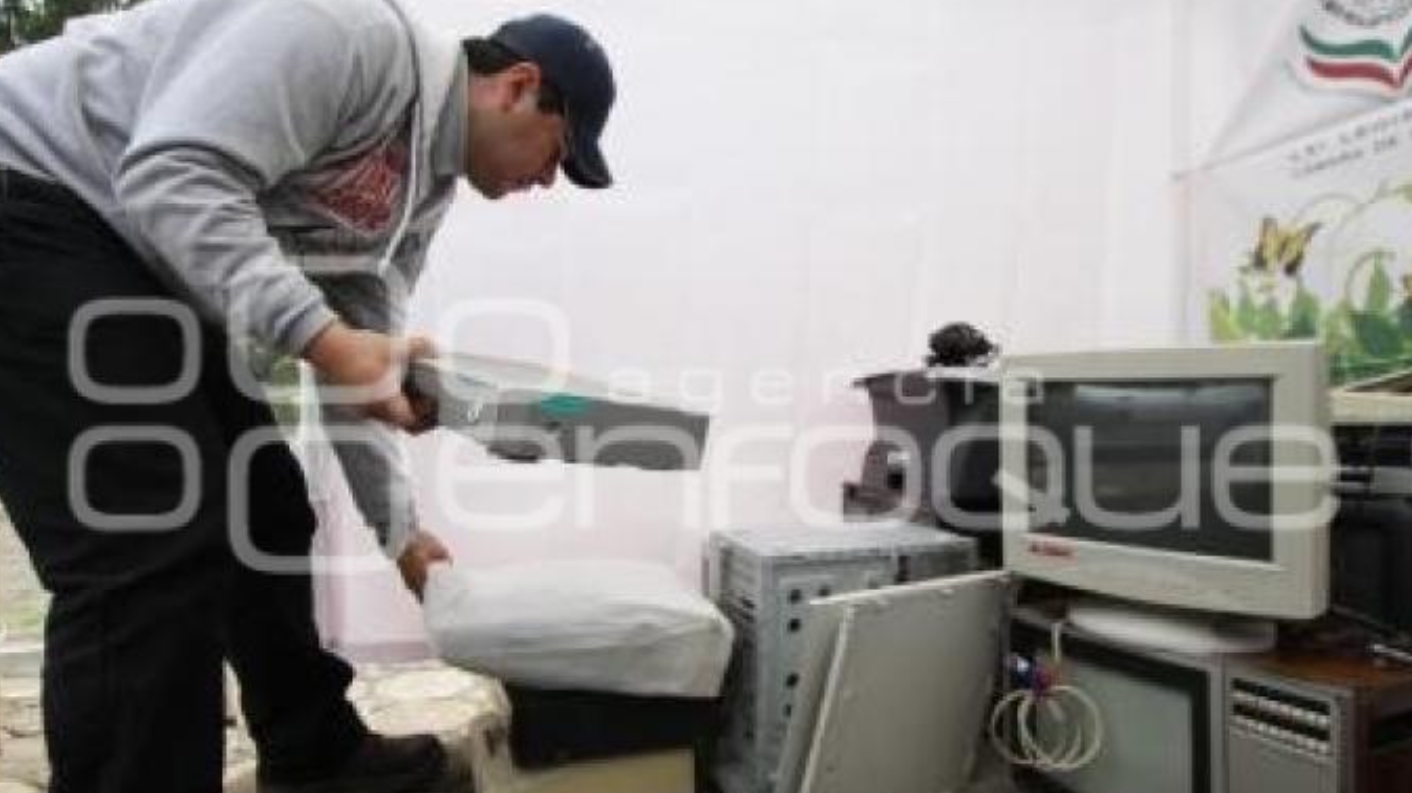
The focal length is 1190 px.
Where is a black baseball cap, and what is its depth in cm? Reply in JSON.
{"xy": [571, 84], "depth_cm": 134.1}
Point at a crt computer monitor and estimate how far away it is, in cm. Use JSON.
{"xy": [1173, 477], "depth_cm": 140.7}
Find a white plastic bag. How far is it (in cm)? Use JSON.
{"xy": [580, 626], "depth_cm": 152.2}
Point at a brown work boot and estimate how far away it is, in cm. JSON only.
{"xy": [366, 773], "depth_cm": 170.5}
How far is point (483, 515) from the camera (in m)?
2.166
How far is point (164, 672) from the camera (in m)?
1.185
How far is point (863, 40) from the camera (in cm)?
235.6
